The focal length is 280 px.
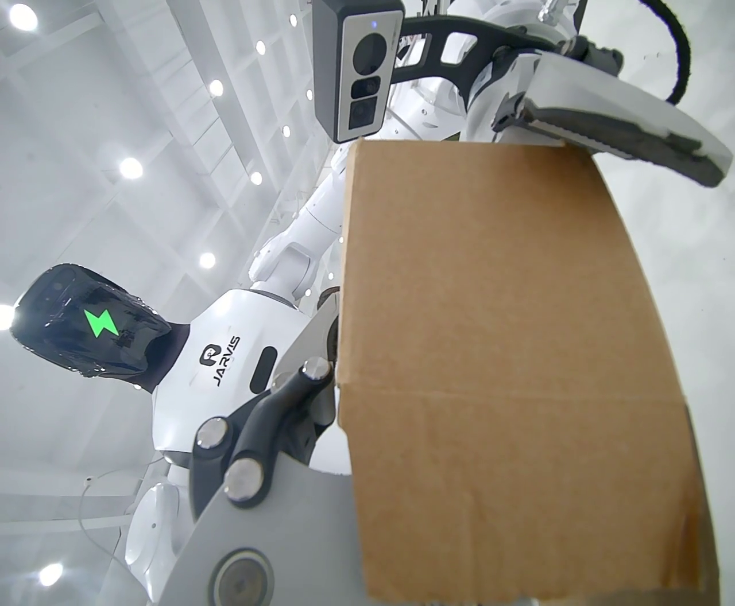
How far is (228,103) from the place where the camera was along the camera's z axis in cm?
395.5

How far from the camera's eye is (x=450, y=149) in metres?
0.09

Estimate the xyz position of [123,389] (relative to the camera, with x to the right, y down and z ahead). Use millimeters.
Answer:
(-3312, 1345, 3558)

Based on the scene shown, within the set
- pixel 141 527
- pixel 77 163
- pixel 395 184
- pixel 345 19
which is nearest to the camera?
pixel 395 184

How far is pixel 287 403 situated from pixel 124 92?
16.028 ft

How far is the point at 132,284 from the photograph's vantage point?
3.52 m

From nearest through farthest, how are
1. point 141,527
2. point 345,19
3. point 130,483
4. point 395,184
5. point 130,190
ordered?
point 395,184, point 345,19, point 141,527, point 130,190, point 130,483

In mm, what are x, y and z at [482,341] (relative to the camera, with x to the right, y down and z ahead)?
(25, 11, 59)

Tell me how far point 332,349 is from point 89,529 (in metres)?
5.63

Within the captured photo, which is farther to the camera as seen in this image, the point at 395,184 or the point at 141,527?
the point at 141,527

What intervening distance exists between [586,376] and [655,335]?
2.0 cm

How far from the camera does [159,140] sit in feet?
11.60

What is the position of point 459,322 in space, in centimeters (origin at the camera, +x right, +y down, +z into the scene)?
(2.1, 0.7, 6.1)

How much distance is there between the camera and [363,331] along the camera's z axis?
0.200 feet

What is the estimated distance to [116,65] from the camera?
2.94 m

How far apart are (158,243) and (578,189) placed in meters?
4.63

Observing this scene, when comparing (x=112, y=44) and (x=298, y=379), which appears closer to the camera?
(x=298, y=379)

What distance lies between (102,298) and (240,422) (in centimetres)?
53.9

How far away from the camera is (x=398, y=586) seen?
4.4 cm

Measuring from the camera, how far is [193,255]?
4057 mm

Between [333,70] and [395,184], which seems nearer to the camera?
[395,184]

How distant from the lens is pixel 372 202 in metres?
0.08

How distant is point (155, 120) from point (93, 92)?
70.8cm
